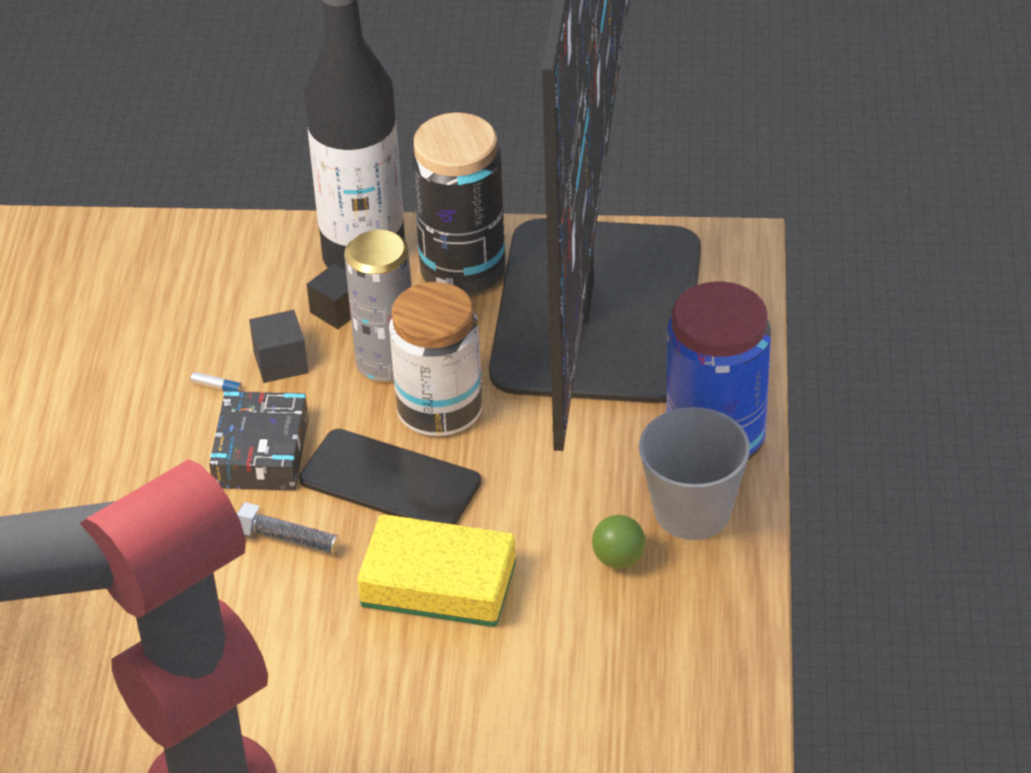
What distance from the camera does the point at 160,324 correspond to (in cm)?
232.3

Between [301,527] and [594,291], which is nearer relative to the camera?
[301,527]

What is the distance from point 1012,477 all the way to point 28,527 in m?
1.62

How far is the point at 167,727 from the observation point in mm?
1799

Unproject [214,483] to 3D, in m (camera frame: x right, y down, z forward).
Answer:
(-0.197, 0.063, 1.728)

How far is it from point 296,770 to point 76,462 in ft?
1.25

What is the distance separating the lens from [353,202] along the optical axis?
7.517 feet

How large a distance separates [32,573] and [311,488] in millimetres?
460

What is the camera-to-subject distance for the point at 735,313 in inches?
82.82

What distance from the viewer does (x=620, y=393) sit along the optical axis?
2.23 meters

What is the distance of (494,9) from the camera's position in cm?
377.0

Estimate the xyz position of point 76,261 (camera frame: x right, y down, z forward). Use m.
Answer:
(-0.395, -0.113, 2.385)

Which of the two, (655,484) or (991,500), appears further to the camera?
(991,500)

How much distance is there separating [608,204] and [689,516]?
1.41 metres

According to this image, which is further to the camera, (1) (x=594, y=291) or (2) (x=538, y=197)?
(2) (x=538, y=197)

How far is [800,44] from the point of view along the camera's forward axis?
12.109 ft

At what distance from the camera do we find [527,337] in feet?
7.49
